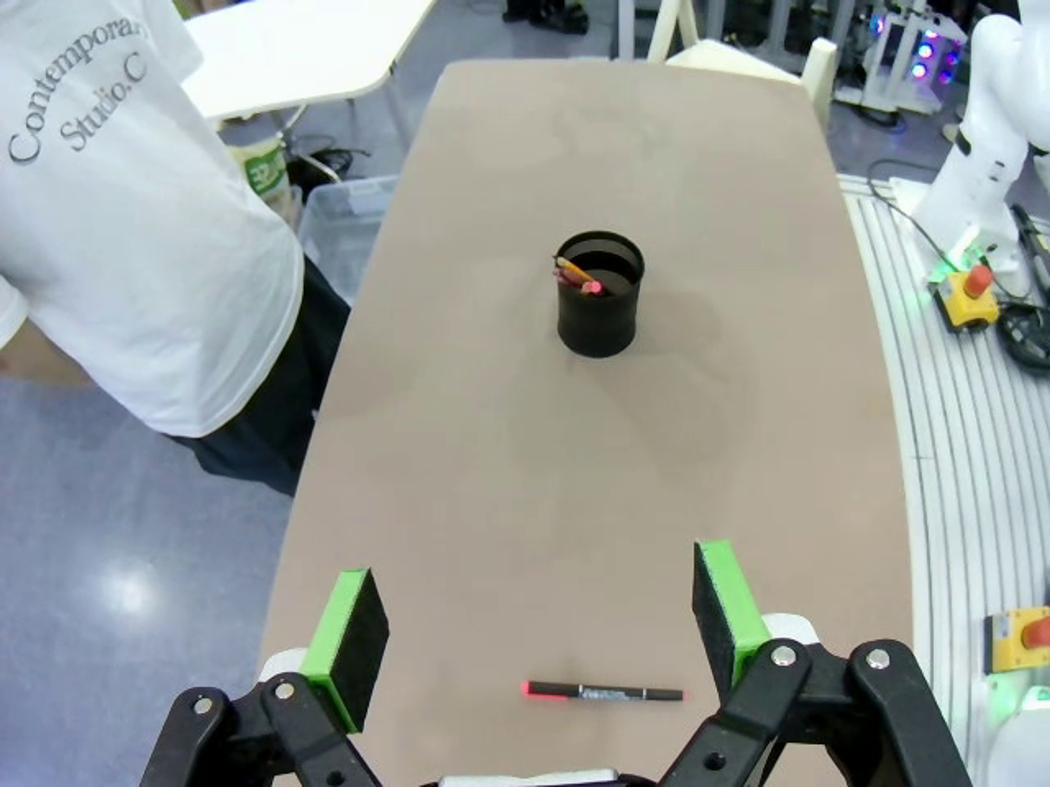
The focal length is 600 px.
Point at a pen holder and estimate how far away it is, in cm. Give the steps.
Pixel: (596, 323)
Edge pixels: (600, 232), (600, 356)
Span in pixels = 356 - 232 = 124 px
Real span ≈ 12.3 cm
Depth = focal length * real span / span in pixels = 600 * 12.3 / 124 = 59.5 cm
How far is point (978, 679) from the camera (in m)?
0.517
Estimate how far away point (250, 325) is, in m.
0.698
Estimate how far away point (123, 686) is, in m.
1.315
